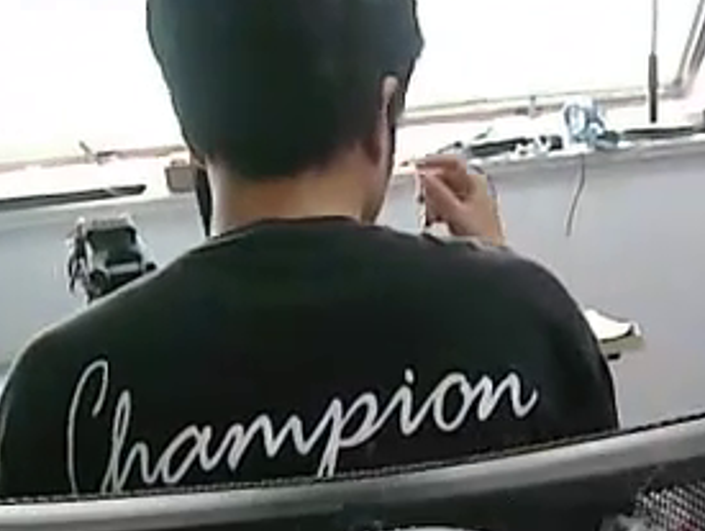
From the lens, the spot at pixel (626, 298) is about 2.19 m away.
From the viewpoint of this photo, the spot at pixel (270, 83) is 0.78 m away.
The z-distance from the camera to the spot at pixel (493, 80) is 2.22 m.
From the viewpoint of this photo, the spot at pixel (542, 34) is 2.22 m away.
The distance between the lens and the spot at pixel (621, 303) is 2.19 m.
As far as I can tell, the spot at pixel (570, 70) is 2.23 m from the camera.
The z-distance from the camera to the spot at pixel (680, 265) is 2.19 m.
